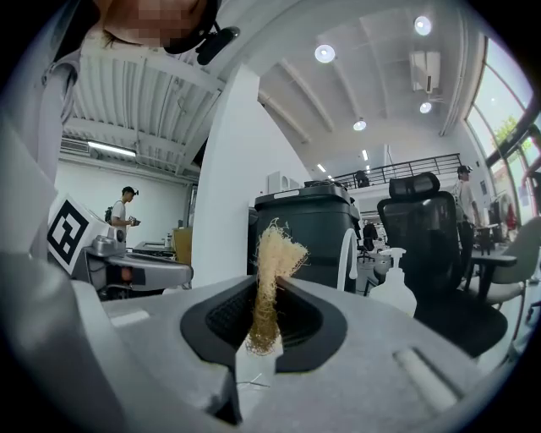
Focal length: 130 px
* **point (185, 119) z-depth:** 161 cm
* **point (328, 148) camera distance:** 530 cm
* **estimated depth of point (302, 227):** 58 cm
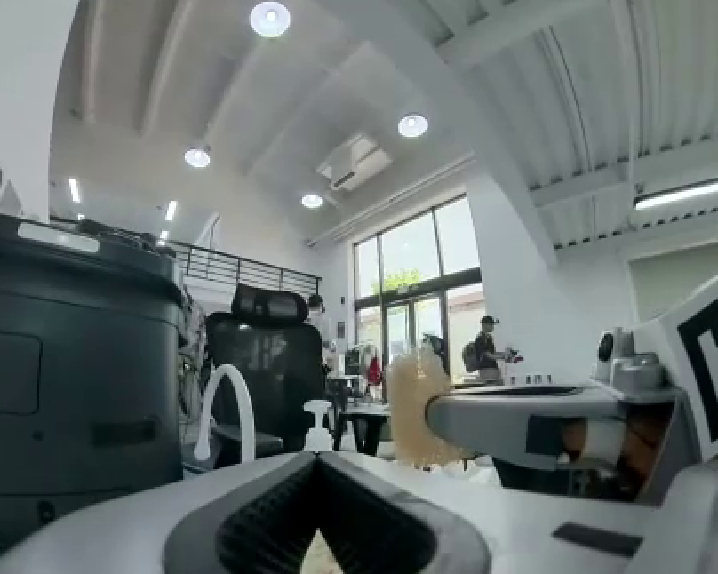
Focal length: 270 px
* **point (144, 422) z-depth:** 34 cm
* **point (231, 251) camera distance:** 611 cm
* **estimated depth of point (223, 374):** 34 cm
